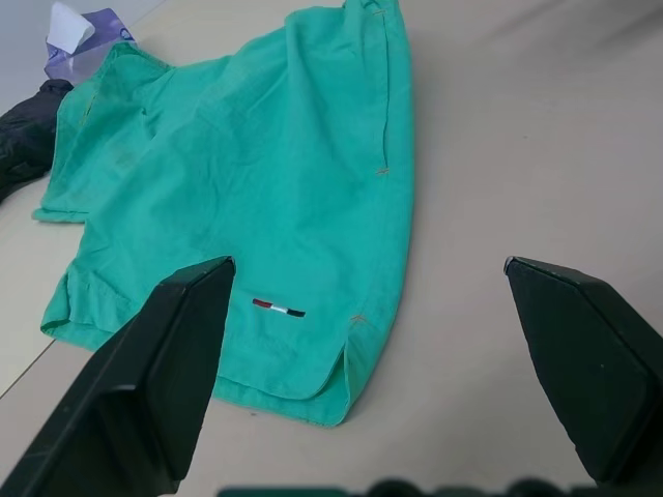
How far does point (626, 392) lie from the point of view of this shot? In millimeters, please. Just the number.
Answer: 62
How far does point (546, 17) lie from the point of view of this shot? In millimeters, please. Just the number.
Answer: 324
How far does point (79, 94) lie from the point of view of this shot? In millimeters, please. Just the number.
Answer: 421
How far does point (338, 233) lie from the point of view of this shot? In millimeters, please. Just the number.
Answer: 250
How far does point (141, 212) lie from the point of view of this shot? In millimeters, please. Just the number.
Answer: 306
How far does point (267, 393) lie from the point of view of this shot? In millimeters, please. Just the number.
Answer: 201
